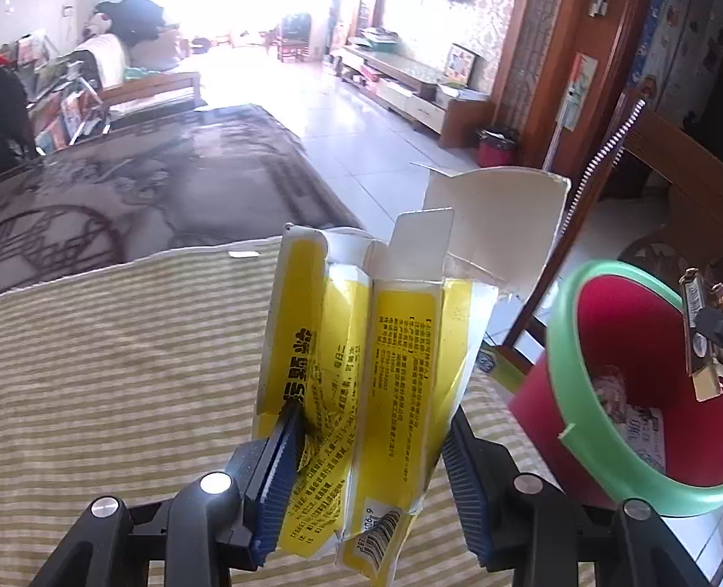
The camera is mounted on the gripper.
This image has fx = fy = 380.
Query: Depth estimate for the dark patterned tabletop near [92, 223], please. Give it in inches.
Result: approximately 14.5 inches
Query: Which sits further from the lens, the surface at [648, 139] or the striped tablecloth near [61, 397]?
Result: the surface at [648, 139]
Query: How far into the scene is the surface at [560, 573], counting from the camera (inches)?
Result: approximately 1.8 inches
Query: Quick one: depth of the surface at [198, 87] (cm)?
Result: approximately 167.3 centimetres
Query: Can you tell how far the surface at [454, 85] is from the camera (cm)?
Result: approximately 243.8 centimetres
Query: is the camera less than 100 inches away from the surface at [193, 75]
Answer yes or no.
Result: yes
